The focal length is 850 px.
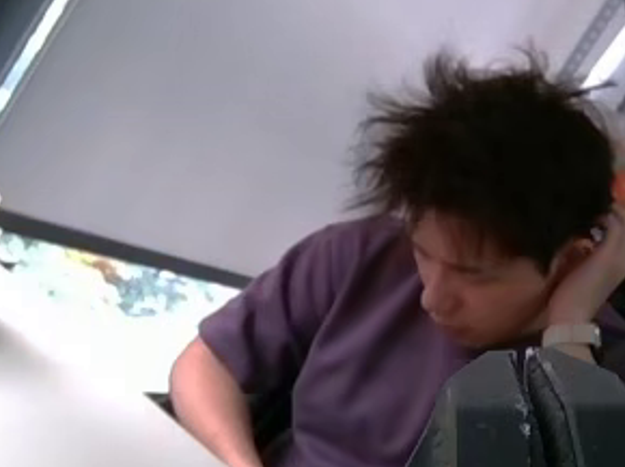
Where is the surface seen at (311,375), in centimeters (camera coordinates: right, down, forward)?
(-0.1, 16.0, 95.1)

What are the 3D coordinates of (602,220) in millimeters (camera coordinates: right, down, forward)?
(276, -14, 785)

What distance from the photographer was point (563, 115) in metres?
0.773

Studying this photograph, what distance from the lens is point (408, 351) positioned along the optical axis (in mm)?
889

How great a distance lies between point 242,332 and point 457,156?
0.359 metres

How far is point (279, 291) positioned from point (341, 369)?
12.5 cm

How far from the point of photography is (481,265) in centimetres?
78.4

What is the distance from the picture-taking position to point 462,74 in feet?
2.647

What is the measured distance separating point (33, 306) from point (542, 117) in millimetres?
476

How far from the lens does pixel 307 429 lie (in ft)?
3.105

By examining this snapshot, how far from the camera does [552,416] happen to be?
2.91 inches

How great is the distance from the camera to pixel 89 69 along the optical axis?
1.036 meters

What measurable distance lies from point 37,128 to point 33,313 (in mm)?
347

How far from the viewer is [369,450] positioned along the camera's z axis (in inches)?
35.51

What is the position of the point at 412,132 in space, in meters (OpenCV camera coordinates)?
(0.095, -0.094, 0.801)

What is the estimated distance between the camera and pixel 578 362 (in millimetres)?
83

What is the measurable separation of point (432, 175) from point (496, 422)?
72.0 cm
